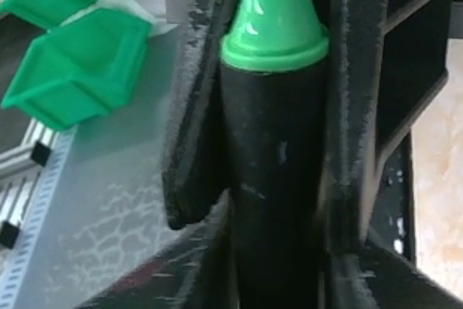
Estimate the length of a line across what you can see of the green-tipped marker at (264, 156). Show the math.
Actual span: about 1.4 cm
Edges: (230, 155), (321, 159)
Apparent span = sqrt((321 - 230)^2 + (159 - 155)^2) = 91 px
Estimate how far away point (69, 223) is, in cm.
73.9
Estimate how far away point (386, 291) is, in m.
0.087
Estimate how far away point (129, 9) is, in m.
0.851
